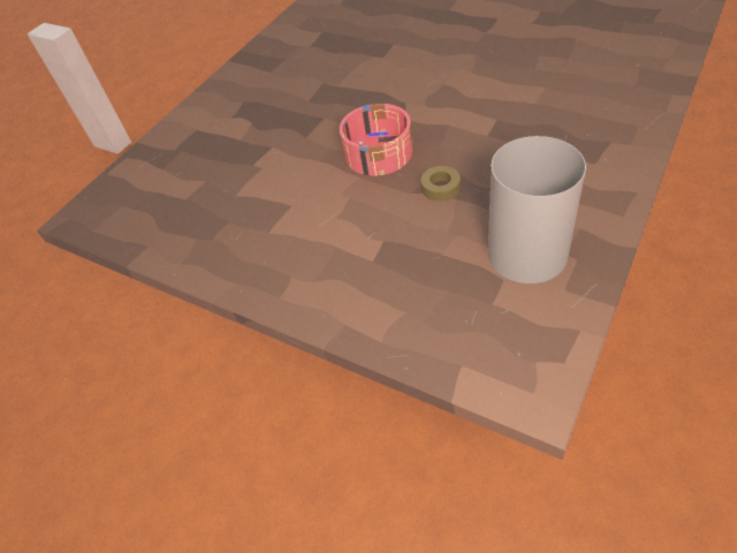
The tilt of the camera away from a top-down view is 40°.
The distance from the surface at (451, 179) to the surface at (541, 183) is 16 centimeters.
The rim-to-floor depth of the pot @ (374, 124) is 5 centimeters.
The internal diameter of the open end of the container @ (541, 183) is 10 centimeters.
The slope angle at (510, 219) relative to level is 90°.
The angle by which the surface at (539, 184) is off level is 90°.
